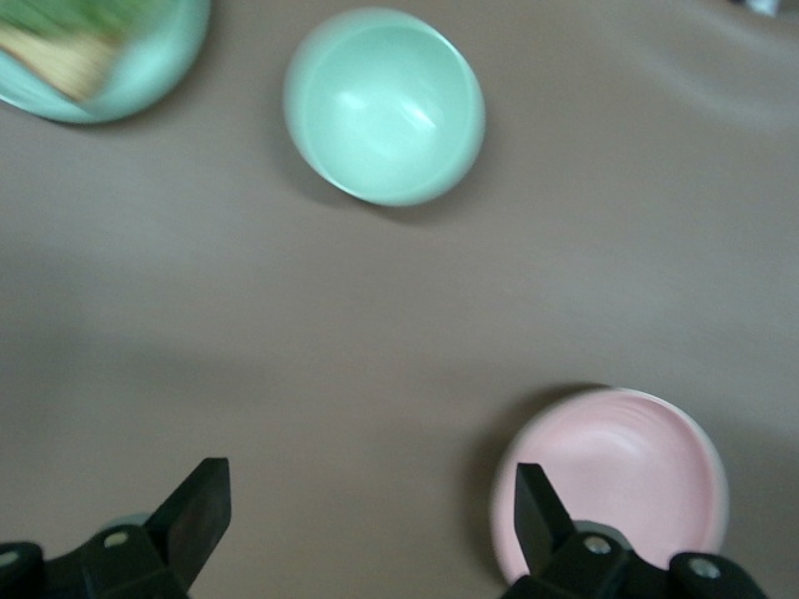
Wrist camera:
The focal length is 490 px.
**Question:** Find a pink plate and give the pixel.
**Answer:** (623, 468)

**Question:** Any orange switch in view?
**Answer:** No

